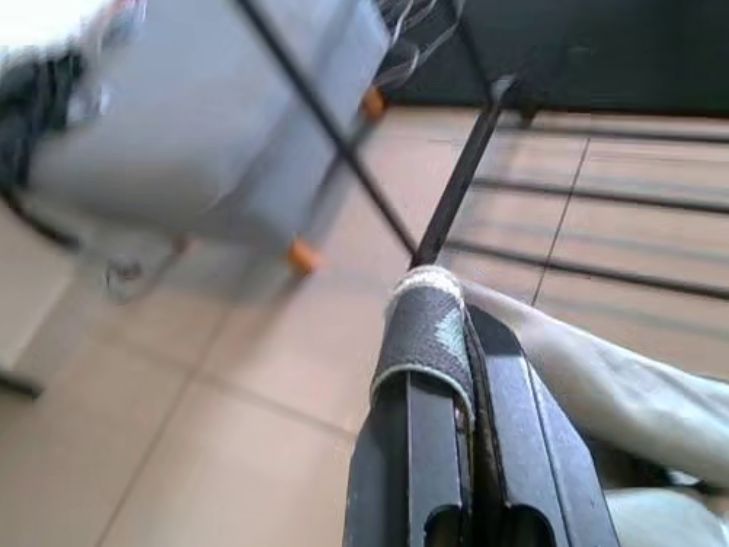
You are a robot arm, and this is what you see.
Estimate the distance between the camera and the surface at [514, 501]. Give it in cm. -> 6.3 cm
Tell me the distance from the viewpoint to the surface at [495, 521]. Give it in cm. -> 6.4 cm
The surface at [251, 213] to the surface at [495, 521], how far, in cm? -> 83.4 cm
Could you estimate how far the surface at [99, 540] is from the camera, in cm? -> 92.4 cm
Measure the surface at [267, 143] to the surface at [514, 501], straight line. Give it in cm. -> 85.1 cm
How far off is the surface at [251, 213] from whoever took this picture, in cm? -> 86.9 cm
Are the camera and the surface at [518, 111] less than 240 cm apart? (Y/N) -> Y
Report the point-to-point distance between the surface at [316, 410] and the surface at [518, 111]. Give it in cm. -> 60.5 cm
